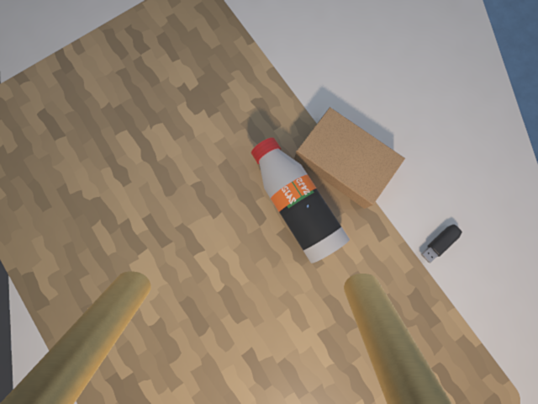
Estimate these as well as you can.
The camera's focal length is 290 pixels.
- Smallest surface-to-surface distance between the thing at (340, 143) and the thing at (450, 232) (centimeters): 7.6
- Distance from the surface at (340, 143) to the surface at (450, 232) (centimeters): 15.2
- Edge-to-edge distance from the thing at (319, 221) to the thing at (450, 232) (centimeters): 8.5
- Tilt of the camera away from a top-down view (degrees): 9
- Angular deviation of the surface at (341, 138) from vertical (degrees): 90
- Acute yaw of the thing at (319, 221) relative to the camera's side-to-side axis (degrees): 58
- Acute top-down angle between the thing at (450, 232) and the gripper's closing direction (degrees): 41
